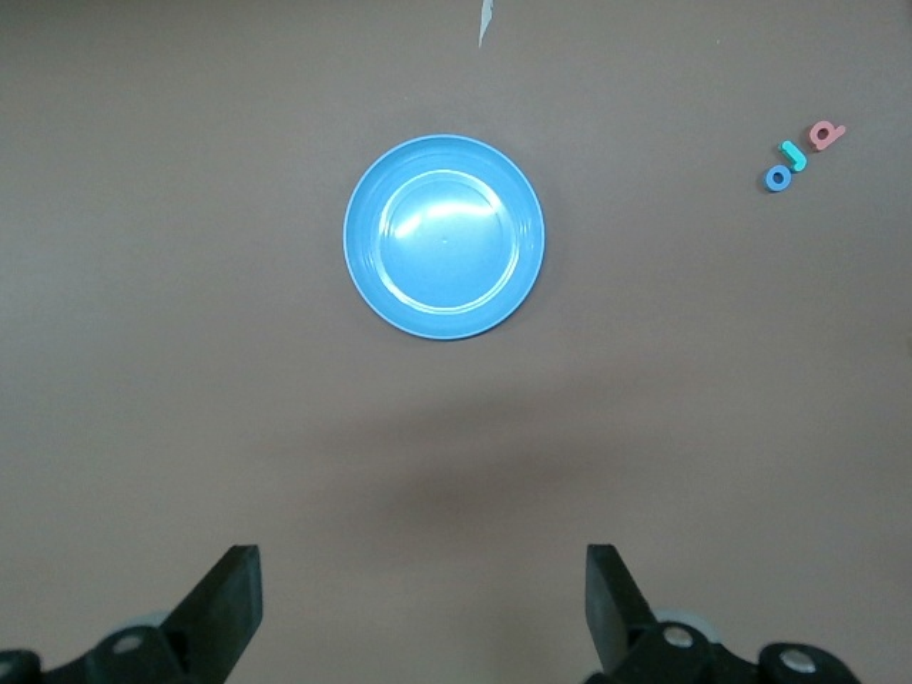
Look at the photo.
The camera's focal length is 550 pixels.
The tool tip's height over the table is 41.5 cm.
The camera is 57.0 cm above the table.
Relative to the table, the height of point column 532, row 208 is 1.9 cm.
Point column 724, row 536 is 0.0 cm above the table.
